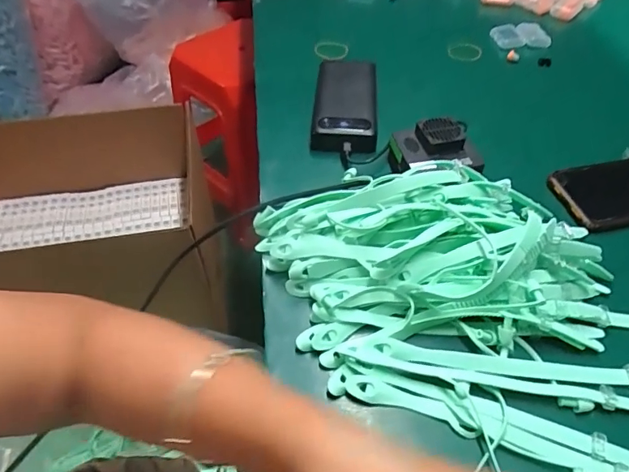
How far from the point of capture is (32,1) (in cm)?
183.8

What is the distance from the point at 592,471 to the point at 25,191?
1.183 metres

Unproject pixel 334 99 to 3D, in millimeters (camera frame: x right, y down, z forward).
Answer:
(23, -156, 540)

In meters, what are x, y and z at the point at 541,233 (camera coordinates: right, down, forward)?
(0.182, -0.002, 0.375)

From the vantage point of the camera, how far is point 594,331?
37.0cm

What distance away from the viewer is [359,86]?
55.1cm

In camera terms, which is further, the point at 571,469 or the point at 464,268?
the point at 464,268

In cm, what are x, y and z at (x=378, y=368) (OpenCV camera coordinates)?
(4.7, 9.7, 34.4)

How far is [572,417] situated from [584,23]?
0.639 m

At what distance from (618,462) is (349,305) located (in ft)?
0.679

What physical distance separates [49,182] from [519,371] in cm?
107.9

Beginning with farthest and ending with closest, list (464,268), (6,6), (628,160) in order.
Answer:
1. (6,6)
2. (628,160)
3. (464,268)

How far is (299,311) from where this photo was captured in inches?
15.55

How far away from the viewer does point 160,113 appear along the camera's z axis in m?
0.978

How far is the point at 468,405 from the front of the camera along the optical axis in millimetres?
331

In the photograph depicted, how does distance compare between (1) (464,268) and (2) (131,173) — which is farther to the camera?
(2) (131,173)

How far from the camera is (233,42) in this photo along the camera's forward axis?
1.153m

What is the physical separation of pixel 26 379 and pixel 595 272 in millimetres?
422

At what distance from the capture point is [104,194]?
1102 millimetres

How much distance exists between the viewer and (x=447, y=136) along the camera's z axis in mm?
468

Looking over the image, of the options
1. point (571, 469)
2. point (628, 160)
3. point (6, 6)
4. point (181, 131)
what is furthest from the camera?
point (6, 6)

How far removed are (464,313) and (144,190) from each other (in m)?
0.920

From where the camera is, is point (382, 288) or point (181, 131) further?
point (181, 131)
